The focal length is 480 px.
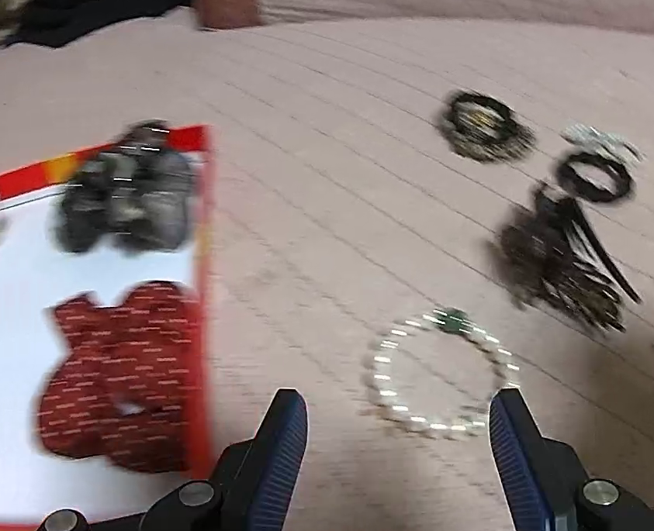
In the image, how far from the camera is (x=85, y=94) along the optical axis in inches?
18.12

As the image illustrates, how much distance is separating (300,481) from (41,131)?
439mm

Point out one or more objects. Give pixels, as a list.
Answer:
- red tray (205, 225)
- pearl bracelet (442, 373)

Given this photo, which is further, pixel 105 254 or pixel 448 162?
pixel 448 162

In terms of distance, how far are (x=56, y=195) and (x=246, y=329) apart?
213mm

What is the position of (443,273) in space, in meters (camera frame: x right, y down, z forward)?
(0.064, 0.004, 0.256)

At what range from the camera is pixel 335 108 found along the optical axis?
0.382 metres

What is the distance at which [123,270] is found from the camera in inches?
10.59

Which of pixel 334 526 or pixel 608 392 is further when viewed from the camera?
pixel 608 392

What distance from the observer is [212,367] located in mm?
228

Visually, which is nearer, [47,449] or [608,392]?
[47,449]

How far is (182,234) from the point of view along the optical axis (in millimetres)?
273

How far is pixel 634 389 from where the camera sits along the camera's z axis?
0.192 metres

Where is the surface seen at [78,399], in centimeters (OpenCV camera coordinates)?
(-10.7, 5.5, 17.8)

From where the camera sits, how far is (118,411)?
0.175 metres

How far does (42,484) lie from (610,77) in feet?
1.877

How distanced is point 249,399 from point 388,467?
0.071 metres

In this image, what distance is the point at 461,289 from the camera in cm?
24.7
